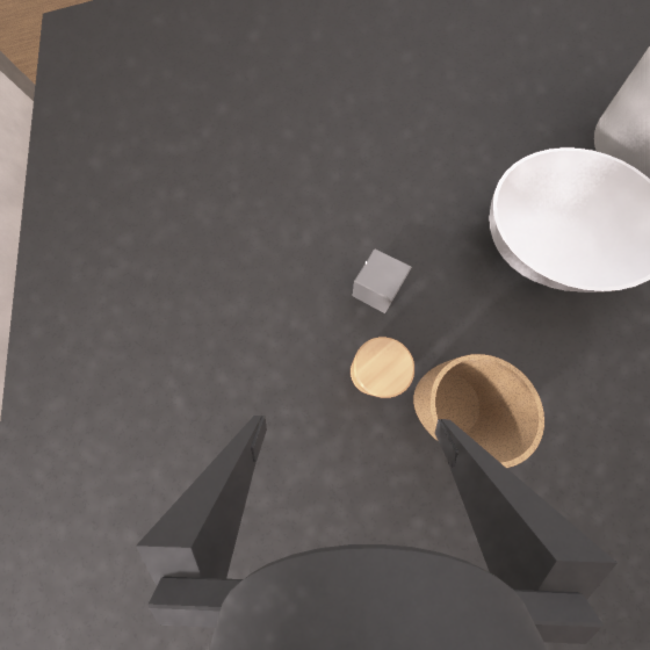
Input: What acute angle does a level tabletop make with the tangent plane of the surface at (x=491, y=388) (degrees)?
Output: 83
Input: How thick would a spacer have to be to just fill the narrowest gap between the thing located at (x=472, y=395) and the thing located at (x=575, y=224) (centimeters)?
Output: 9
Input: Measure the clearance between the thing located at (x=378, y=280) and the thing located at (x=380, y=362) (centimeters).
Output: 4
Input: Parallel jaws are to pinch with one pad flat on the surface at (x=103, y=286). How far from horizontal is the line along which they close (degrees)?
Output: 90
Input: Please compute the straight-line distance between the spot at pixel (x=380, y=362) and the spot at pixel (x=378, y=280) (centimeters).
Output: 8
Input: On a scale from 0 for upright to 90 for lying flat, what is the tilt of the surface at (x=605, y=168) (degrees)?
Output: 18
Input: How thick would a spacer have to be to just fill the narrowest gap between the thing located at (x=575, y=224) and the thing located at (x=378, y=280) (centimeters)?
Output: 8
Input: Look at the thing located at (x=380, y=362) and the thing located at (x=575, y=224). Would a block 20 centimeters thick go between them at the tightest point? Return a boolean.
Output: false
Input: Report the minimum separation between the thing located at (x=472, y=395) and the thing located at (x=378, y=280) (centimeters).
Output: 6
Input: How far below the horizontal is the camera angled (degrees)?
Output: 75
